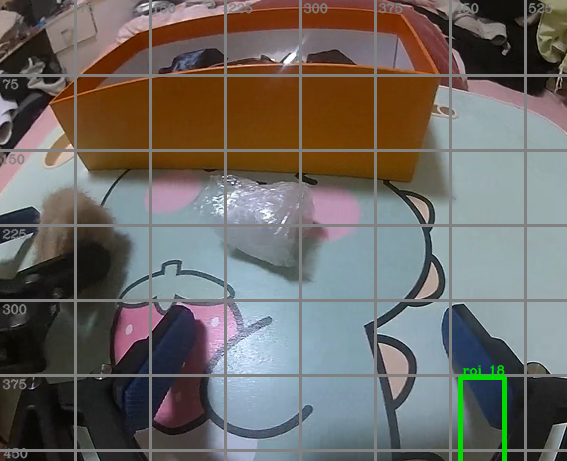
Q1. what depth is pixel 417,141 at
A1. about 13 centimetres

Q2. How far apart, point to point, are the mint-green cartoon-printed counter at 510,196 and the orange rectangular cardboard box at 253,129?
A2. about 16 centimetres

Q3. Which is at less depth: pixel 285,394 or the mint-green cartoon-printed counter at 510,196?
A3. pixel 285,394

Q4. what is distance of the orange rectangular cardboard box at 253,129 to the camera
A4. about 15 centimetres

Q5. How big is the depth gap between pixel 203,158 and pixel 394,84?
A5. about 6 centimetres

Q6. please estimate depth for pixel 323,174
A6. about 17 centimetres

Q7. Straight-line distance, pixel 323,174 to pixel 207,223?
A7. about 7 centimetres

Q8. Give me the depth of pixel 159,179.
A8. about 18 centimetres

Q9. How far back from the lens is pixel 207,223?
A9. about 15 centimetres

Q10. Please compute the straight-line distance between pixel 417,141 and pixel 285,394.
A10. about 13 centimetres

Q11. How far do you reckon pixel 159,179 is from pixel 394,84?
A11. about 15 centimetres

